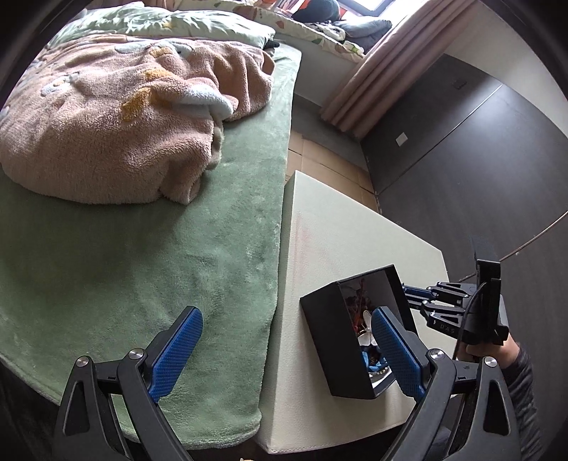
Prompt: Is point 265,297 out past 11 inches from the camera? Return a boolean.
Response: False

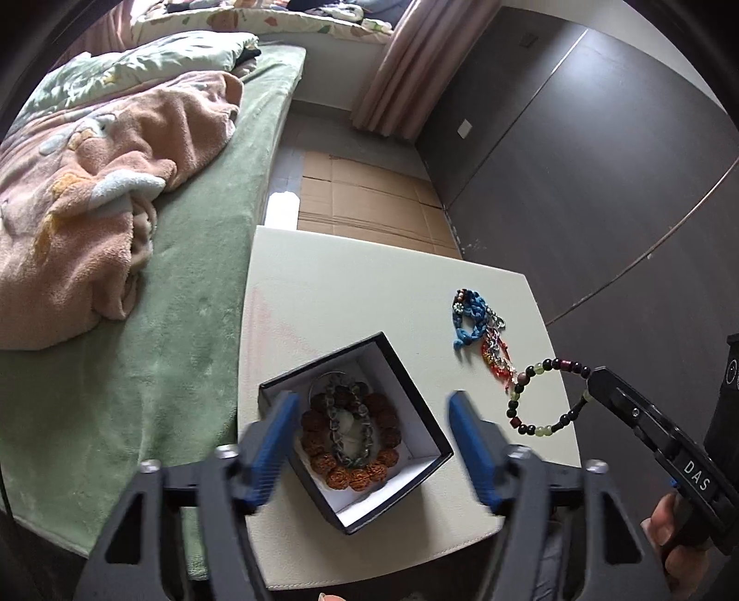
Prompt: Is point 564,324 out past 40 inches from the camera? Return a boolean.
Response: False

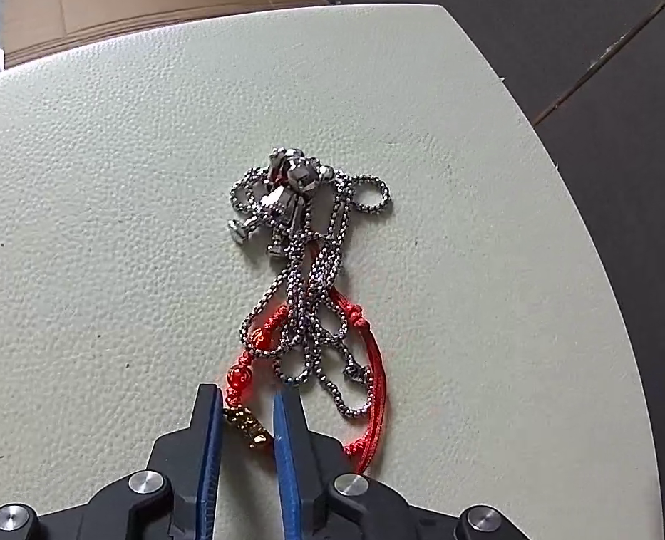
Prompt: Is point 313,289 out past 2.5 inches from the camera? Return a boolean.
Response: True

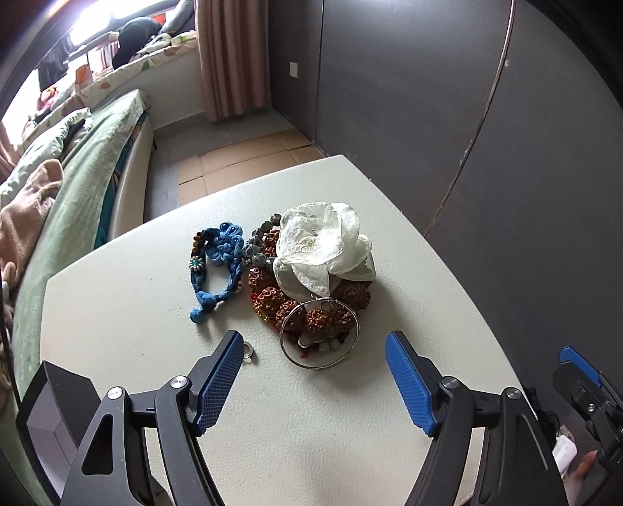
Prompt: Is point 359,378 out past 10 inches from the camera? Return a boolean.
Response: False

